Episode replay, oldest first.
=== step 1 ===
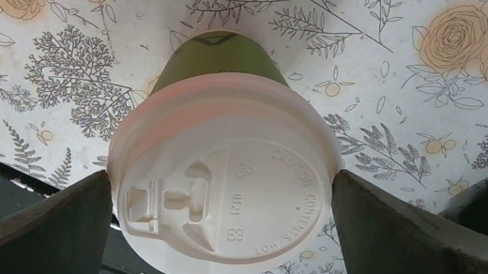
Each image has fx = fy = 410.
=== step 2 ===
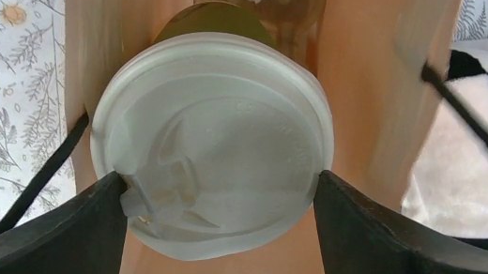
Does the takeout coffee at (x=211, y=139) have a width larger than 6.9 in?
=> no
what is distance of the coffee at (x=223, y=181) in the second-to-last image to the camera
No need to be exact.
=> approximately 5 in
